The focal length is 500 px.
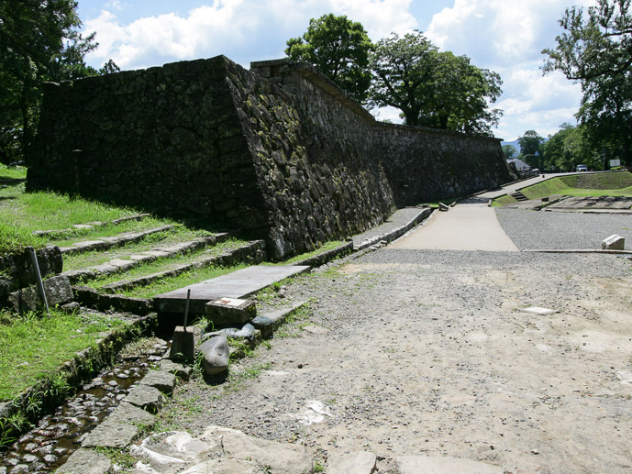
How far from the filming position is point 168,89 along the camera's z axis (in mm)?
8910

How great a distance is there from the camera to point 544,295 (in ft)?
20.2

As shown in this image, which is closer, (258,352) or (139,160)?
(258,352)

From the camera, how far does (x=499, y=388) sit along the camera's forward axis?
337 centimetres

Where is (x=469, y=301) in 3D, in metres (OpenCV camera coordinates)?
(1.78, 0.75, 5.89)

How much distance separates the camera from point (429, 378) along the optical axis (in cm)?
356

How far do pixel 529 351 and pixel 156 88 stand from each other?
7.70 m

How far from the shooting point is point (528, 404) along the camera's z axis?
3.11m

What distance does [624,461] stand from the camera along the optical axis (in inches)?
96.7

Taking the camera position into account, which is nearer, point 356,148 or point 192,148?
point 192,148

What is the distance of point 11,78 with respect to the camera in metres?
11.2

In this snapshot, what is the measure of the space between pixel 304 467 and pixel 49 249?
3.39 m

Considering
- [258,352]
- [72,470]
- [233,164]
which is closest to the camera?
[72,470]

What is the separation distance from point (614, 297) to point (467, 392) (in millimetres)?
3736

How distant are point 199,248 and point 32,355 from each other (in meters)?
3.79

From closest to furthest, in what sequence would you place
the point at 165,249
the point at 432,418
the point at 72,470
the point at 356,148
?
the point at 72,470 → the point at 432,418 → the point at 165,249 → the point at 356,148

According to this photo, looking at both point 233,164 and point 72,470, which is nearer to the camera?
point 72,470

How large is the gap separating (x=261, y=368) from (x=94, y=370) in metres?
1.26

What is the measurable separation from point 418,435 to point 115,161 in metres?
8.18

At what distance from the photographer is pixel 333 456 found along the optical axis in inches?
101

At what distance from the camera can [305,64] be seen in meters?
10.8

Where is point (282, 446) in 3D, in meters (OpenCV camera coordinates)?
(-0.18, 1.10, 2.63)

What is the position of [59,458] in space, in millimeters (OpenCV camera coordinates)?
(-1400, 1206, 2659)
